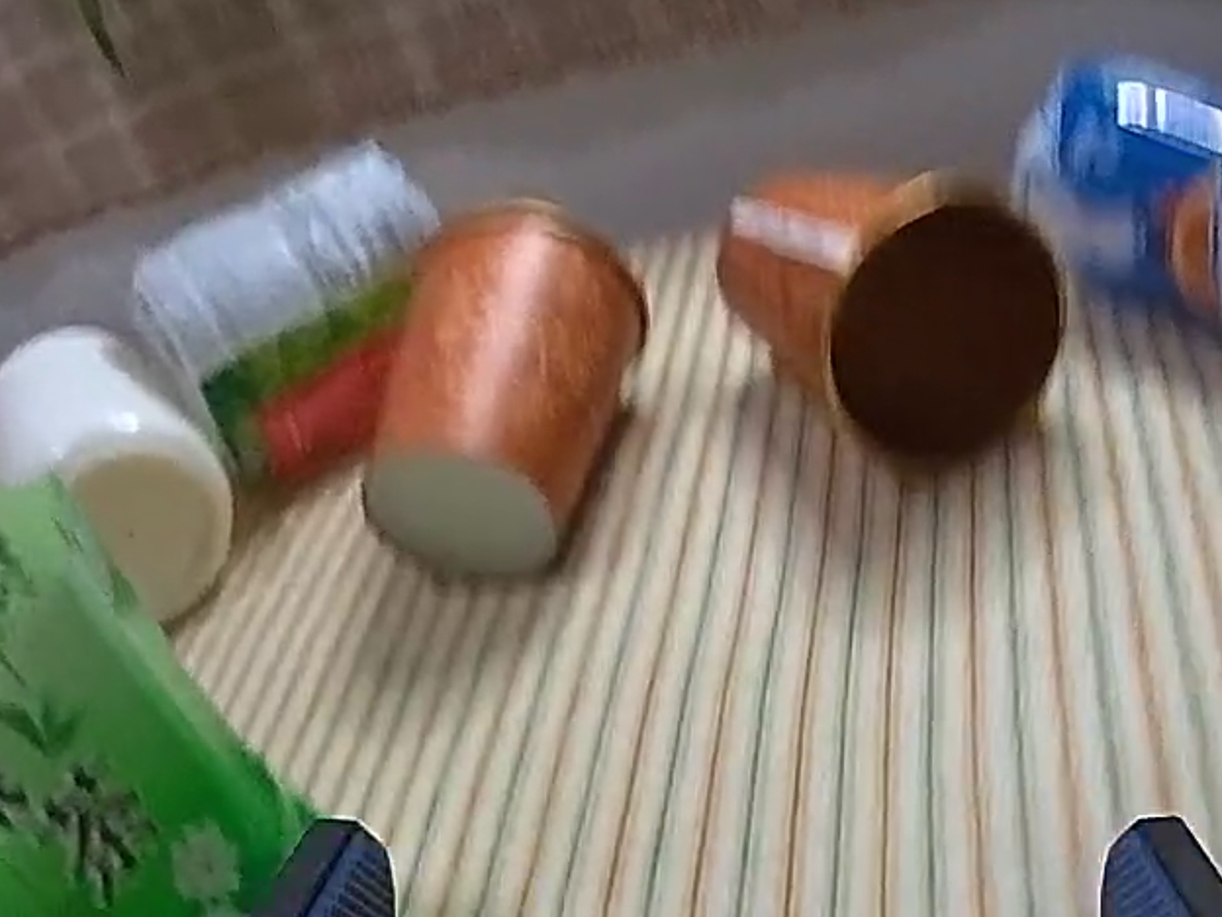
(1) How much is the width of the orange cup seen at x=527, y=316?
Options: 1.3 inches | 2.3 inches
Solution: 2.3 inches
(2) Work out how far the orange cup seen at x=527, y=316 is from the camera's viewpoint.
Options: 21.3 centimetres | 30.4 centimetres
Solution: 30.4 centimetres
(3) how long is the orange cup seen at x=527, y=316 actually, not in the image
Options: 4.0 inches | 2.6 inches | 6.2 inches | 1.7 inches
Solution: 4.0 inches
